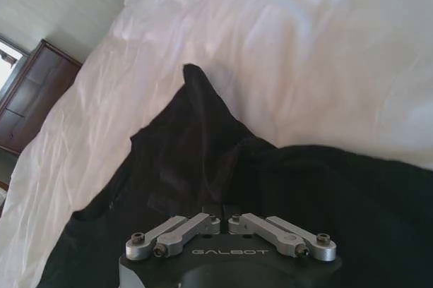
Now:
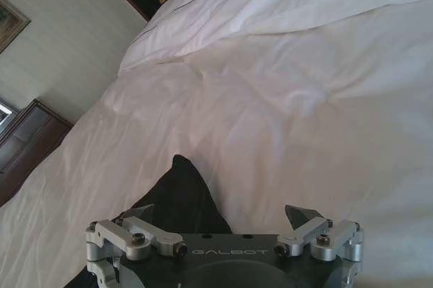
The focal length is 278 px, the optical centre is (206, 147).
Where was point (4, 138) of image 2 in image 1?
[19, 82]
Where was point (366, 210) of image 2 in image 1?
[410, 82]
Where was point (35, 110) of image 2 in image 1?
[45, 51]
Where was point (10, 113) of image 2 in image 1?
[21, 56]
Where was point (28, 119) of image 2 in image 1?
[39, 61]
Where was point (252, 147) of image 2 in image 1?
[276, 44]
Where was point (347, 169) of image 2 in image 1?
[389, 45]
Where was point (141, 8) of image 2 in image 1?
out of view
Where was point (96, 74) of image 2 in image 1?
[101, 9]
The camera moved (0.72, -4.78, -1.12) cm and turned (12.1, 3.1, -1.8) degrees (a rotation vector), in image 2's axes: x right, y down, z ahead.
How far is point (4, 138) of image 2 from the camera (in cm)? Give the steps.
In image 1: (19, 82)
Lens distortion: small
Without the rotation = (19, 82) rotated by (-12.1, -3.1, 1.8) degrees = (3, 134)
Disparity in y = 134 - 138 = -4 px, too small to triangulate
Estimated depth ≈ 258.1 cm
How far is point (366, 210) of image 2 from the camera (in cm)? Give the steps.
In image 1: (410, 82)
Lens distortion: small
Without the rotation = (410, 82) rotated by (-12.1, -3.1, 1.8) degrees = (384, 149)
Disparity in y = 149 - 210 = -61 px
Pixels from centre = 149 - 147 = 2 px
Depth = (focal length · move down - pixels from centre · move ahead) / disparity = (278 · (-4.78) - 2 · (-1.12)) / (-61) = (-1328.84 - (-2.24)) / (-61) = -1326.6 / (-61) = 21.7 cm
